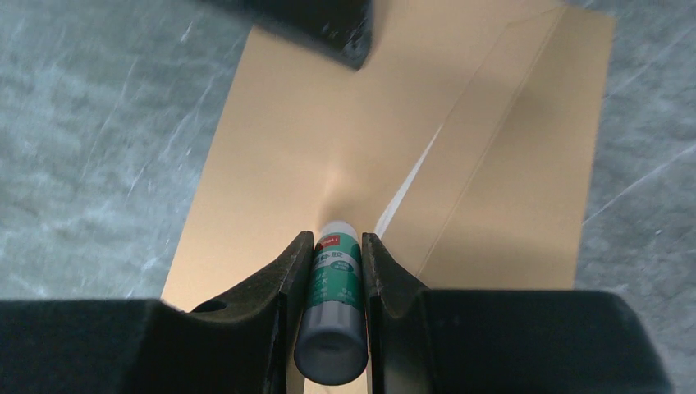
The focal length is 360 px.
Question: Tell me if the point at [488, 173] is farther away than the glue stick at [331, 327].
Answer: yes

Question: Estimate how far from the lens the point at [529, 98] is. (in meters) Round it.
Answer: 0.15 m

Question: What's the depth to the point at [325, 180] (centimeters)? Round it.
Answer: 16 cm

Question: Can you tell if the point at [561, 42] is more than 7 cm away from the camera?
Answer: yes

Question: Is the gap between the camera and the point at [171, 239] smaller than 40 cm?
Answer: yes

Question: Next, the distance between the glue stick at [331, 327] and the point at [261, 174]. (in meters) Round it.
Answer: 0.09 m

